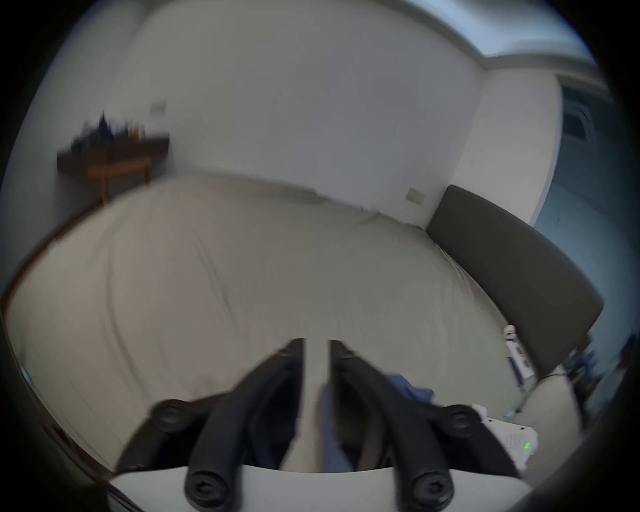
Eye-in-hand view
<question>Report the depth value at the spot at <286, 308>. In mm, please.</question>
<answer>roughly 396 millimetres</answer>
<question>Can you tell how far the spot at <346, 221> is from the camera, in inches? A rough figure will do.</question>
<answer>roughly 40 inches</answer>
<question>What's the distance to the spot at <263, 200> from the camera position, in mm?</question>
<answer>roughly 899 millimetres</answer>
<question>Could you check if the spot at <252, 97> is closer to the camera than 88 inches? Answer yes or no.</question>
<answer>yes</answer>
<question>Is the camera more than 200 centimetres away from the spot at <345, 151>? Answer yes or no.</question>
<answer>no</answer>
